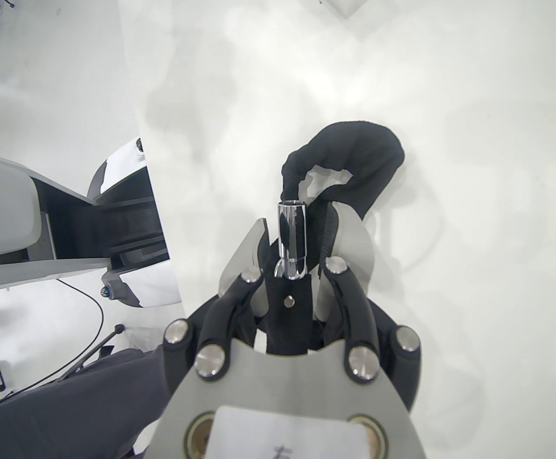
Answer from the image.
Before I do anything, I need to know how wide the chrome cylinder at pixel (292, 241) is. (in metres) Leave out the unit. 0.013
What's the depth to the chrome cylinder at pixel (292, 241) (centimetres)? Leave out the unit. 10.7
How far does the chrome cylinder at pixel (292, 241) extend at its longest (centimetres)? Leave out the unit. 4.2
